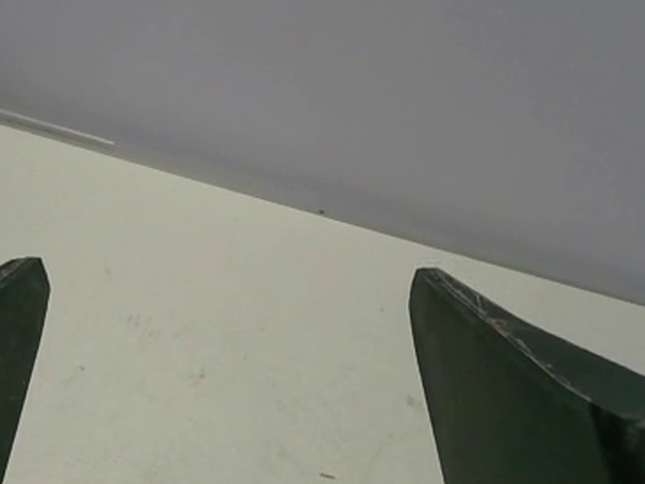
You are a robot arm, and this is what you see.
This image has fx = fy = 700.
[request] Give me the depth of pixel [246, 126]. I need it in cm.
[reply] Its depth is about 76.7 cm.
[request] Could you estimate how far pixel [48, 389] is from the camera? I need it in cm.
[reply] I'd say 49.1 cm.
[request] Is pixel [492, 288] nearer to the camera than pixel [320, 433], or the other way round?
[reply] Pixel [320, 433] is closer to the camera.
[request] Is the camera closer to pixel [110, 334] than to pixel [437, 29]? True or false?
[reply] true
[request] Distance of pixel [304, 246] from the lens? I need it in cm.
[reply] Roughly 75.0 cm.
